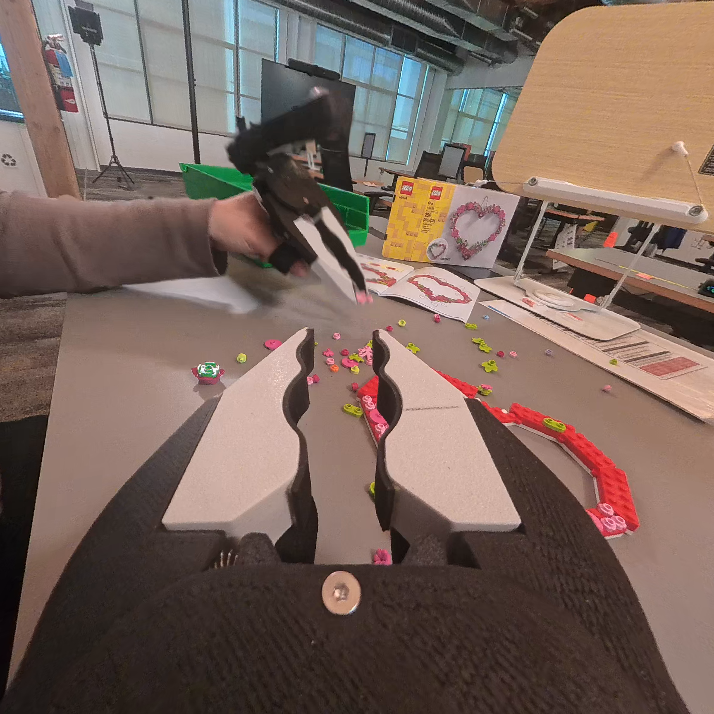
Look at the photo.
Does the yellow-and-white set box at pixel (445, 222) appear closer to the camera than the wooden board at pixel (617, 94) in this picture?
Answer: No.
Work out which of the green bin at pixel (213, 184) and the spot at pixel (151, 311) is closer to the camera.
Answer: The spot at pixel (151, 311) is nearer.
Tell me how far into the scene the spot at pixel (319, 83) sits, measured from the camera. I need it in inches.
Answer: Estimated at 195.4 inches.
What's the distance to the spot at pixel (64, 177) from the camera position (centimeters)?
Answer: 223.4 centimeters from the camera.
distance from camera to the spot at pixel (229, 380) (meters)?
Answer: It's 0.264 meters away.
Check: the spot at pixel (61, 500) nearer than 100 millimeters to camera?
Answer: No.
